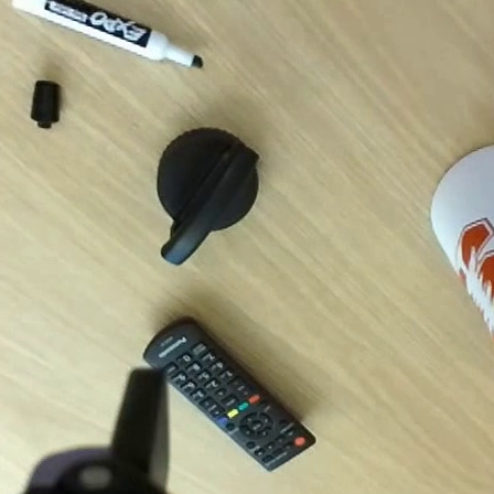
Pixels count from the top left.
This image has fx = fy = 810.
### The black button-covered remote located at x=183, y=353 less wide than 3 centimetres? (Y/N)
N

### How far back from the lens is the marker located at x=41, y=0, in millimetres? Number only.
474

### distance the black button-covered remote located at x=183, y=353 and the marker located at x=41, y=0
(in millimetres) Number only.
258

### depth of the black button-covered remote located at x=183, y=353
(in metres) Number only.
0.597

